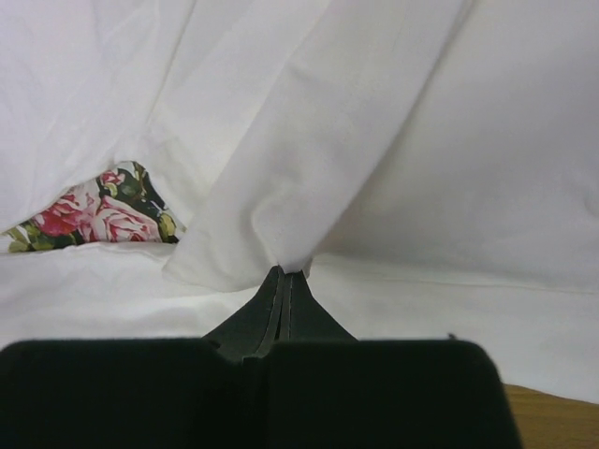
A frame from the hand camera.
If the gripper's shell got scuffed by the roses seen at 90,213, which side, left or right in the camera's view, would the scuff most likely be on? left
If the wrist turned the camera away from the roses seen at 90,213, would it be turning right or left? right
